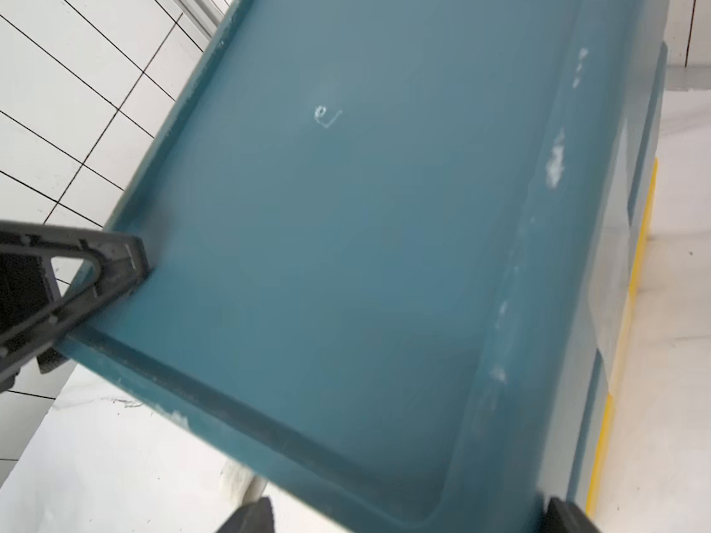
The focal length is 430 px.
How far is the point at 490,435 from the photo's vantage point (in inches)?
3.11

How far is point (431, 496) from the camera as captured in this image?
3.61 inches

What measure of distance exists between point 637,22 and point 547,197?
51 millimetres

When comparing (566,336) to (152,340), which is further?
(152,340)

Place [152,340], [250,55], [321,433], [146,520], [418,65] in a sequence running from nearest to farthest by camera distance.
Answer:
[321,433]
[418,65]
[152,340]
[250,55]
[146,520]

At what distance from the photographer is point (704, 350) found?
0.238 m

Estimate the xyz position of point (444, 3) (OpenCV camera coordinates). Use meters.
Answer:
(0.030, -0.081, 0.142)

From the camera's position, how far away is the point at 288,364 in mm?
121

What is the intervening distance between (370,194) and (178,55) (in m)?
0.658

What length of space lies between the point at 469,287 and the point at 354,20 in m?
0.117

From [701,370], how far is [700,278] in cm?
5.8

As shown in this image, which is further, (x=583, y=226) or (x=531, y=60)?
(x=531, y=60)

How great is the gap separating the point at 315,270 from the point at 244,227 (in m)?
0.040

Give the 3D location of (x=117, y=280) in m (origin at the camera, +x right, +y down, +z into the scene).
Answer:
(-0.089, 0.006, 0.176)

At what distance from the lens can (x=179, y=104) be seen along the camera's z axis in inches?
8.23

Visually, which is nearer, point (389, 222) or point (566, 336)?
point (566, 336)

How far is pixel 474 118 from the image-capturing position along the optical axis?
11.6cm

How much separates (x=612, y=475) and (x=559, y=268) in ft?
0.732

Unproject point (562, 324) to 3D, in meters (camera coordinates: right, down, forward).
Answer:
(0.043, 0.011, 0.083)

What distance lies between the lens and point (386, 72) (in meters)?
0.145

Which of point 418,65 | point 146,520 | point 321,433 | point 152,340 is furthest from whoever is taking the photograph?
point 146,520

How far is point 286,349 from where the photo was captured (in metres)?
0.123

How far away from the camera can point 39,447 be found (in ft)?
1.860
